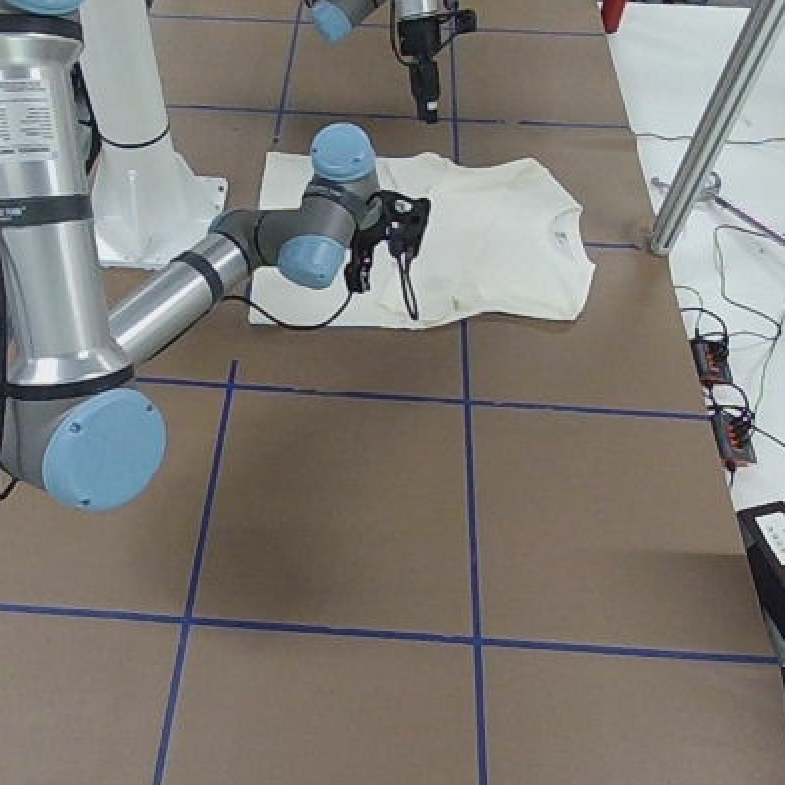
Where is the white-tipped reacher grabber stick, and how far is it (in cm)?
(713, 187), 169.6 cm
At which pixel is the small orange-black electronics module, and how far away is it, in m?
(711, 359), 1.378 m
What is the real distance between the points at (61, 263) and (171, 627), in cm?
56.9
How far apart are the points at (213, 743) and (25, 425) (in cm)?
50.2
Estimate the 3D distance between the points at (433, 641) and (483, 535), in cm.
18.0
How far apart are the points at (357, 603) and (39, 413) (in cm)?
55.0
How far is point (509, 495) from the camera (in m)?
1.135
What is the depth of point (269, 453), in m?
1.180
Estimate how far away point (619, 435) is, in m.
1.200
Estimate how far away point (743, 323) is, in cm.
148.3
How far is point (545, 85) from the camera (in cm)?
179.0
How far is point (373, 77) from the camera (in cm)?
180.1
